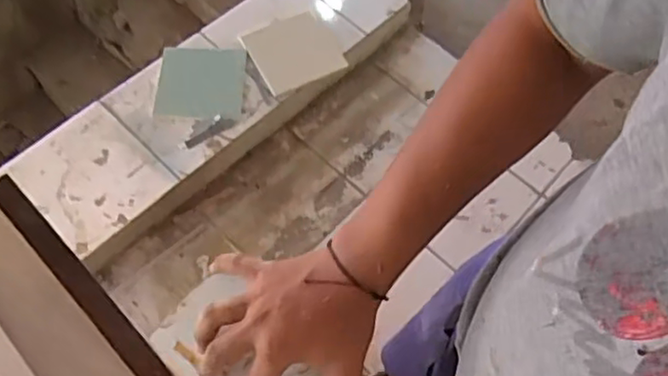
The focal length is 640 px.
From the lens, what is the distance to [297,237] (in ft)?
4.975

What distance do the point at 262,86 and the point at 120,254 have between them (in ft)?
1.691

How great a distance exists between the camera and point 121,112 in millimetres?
1473

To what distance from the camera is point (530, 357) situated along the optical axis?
35.3 cm

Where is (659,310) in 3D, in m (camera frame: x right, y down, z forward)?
(0.137, 0.052, 0.271)

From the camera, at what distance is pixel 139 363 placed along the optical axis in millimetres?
531

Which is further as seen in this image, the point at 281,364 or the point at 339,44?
the point at 339,44

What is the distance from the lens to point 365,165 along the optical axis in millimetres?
1582

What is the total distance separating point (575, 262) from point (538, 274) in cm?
3.5

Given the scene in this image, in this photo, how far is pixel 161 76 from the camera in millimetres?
1534

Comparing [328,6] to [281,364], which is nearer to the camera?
[281,364]

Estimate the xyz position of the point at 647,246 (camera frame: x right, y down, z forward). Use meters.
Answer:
(0.131, 0.025, 0.268)

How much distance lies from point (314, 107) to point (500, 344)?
4.136ft

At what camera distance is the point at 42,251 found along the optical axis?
553 millimetres

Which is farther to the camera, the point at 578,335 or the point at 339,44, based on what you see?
the point at 339,44

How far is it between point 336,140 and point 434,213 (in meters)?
1.177

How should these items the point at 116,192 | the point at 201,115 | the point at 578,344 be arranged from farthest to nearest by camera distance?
the point at 201,115 > the point at 116,192 > the point at 578,344

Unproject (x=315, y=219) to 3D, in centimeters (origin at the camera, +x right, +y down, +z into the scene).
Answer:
(-4.3, 7.4, 150.3)

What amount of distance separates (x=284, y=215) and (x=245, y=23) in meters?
0.504

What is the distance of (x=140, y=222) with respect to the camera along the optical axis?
4.734 feet

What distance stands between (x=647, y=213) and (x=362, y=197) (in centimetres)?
127.6

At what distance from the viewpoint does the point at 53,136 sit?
1.425 m

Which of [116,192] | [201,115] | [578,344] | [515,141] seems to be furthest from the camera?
[201,115]
